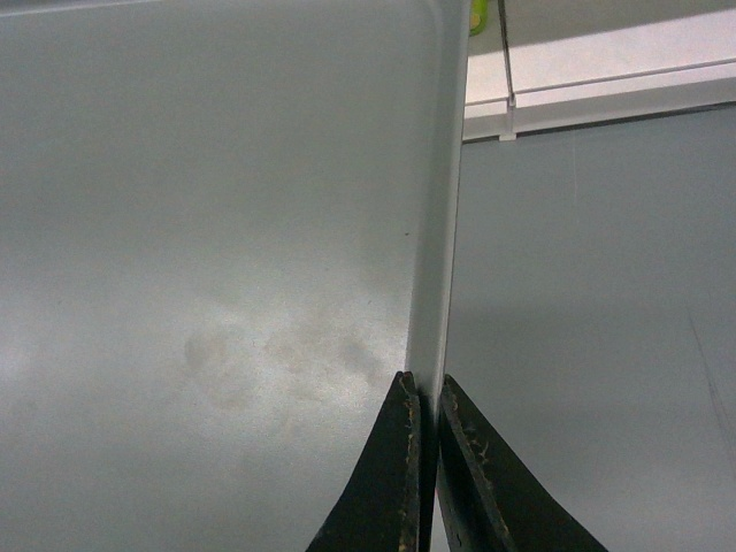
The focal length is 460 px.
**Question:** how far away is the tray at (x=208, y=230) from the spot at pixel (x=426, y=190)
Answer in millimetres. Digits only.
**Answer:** 60

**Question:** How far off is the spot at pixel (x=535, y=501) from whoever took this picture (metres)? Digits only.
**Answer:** 0.065

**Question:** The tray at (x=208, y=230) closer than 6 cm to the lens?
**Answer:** no

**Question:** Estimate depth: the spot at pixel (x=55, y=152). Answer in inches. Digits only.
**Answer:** 5.8

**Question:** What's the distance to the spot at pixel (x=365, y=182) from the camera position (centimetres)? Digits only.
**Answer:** 12.5

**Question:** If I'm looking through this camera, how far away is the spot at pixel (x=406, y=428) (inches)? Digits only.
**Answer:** 3.1

